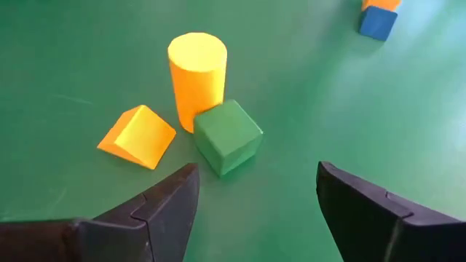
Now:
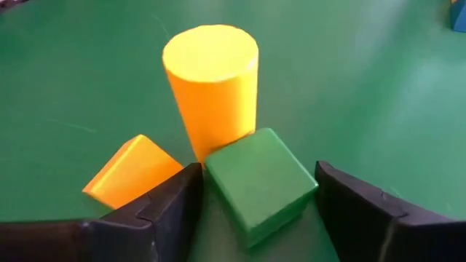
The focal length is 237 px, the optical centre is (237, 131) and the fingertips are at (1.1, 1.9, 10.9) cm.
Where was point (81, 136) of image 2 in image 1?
[83, 108]
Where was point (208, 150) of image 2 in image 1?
[191, 115]
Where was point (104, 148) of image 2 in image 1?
[105, 116]
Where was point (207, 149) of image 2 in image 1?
[190, 114]
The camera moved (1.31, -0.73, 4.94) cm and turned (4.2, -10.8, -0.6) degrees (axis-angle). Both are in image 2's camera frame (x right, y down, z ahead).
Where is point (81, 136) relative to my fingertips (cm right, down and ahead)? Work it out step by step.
In image 1: (83, 108)
Lens distortion: small
With the camera's turn undone = (83, 108) rotated by (-4.2, 10.8, 0.6) degrees = (141, 126)
Shift in x = 141 - 81 = 60 px
Pixels from centre = 141 - 237 = -96 px
Depth = (focal length * move right - pixels from centre * move ahead) / shift = (237 * 1.31 - (-96) * 4.94) / 60 = (310.47 - (-474.24)) / 60 = 784.71 / 60 = 13.1 cm
Right of the camera = (x - centre x) * depth / focal length = (81 - 237) * 13.1 / 237 = -8.6 cm
Down from the camera = (y - centre y) * depth / focal length = (136 - 131) * 13.1 / 237 = 0.3 cm
Offset = (right, down, depth) - fingertips = (-8.6, 0.3, 13.1) - (1.1, 1.9, 10.9) = (-9.7, -1.6, 2.2) cm
Is that point where the fingertips would close? no
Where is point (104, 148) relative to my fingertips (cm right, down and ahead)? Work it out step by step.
In image 1: (105, 116)
Lens distortion: small
With the camera's turn undone = (105, 116) rotated by (-4.2, 10.8, 0.6) degrees = (159, 133)
Shift in x = 159 - 104 = 55 px
Pixels from centre = 159 - 237 = -78 px
Depth = (focal length * move right - pixels from centre * move ahead) / shift = (237 * 1.31 - (-78) * 4.94) / 55 = (310.47 - (-385.32)) / 55 = 695.79 / 55 = 12.7 cm
Right of the camera = (x - centre x) * depth / focal length = (104 - 237) * 12.7 / 237 = -7.1 cm
Down from the camera = (y - centre y) * depth / focal length = (148 - 131) * 12.7 / 237 = 0.9 cm
Offset = (right, down, depth) - fingertips = (-7.1, 0.9, 12.7) - (1.1, 1.9, 10.9) = (-8.2, -1.0, 1.8) cm
Is that point where the fingertips would close? no
